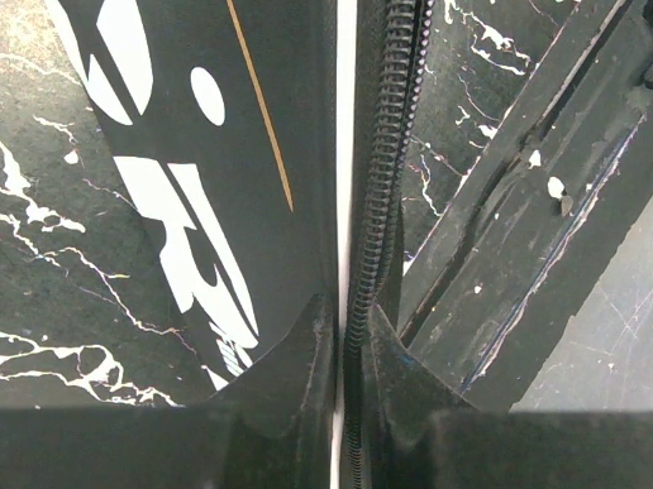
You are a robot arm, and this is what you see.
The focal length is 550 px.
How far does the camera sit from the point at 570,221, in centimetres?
38.9 cm
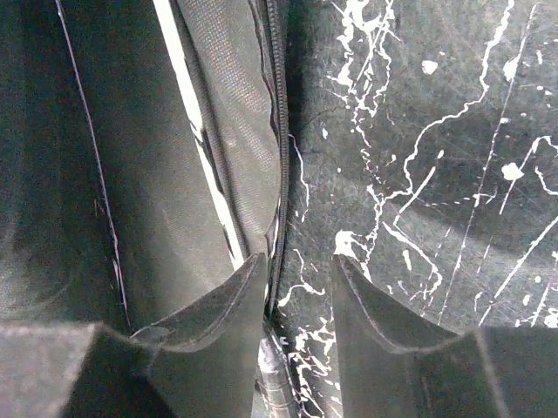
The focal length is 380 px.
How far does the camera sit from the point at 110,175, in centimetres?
30.1 cm
